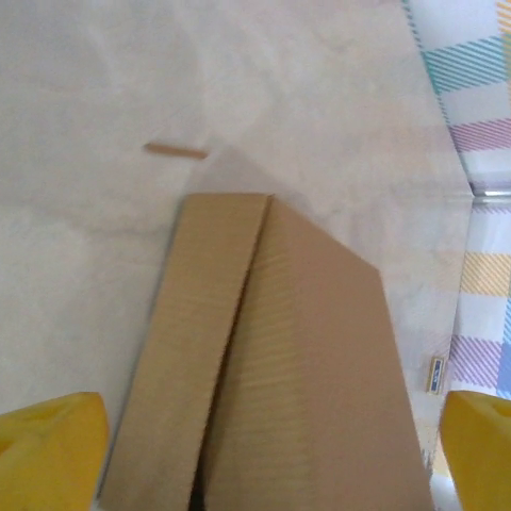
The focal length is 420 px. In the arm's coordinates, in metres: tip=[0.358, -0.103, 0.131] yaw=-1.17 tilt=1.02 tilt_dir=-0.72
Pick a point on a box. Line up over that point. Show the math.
Box: pixel (269, 389)
Where the gripper would land: (22, 339)
Offset right in the picture ≈ 0.055 m
Offset up in the picture ≈ -0.021 m
Picture right, in the arm's axes = (cos(yaw), sin(yaw)) = (cos(-1.17), sin(-1.17)) = (0.390, -0.921)
Picture up, in the arm's axes = (-sin(yaw), cos(yaw)) = (0.921, 0.390)
Move = offset right · picture right + offset up · picture up = 0.055 · (0.390, -0.921) + (-0.021) · (0.921, 0.390) = (0.002, -0.059) m
New position = tip + move = (0.358, -0.103) + (0.002, -0.059) = (0.360, -0.162) m
Length of the move = √(0.002² + (-0.059)²) = 0.059 m
Already lined up (within 0.02 m)? 0.059 ≥ 0.02, so no
